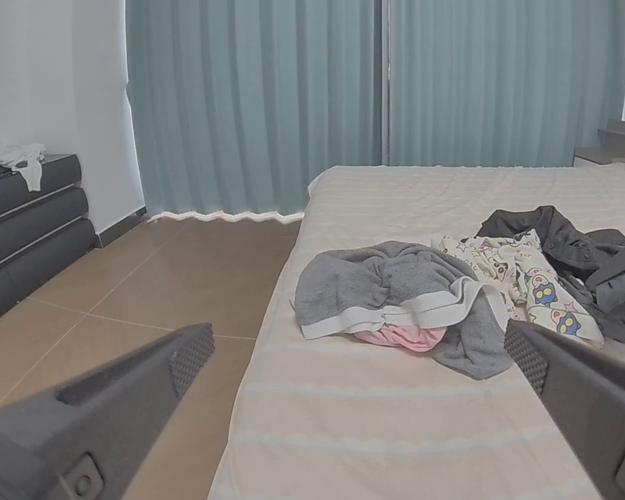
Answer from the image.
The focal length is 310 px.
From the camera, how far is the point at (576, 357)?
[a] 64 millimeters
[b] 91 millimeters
[a]

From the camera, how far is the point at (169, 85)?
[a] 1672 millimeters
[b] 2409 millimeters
[a]

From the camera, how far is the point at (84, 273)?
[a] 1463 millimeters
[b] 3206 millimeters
[a]

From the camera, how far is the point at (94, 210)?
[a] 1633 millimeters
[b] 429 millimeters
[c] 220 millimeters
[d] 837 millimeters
[a]

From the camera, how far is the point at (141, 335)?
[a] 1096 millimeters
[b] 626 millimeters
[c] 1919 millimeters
[a]

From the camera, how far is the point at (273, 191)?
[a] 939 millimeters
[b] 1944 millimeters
[b]

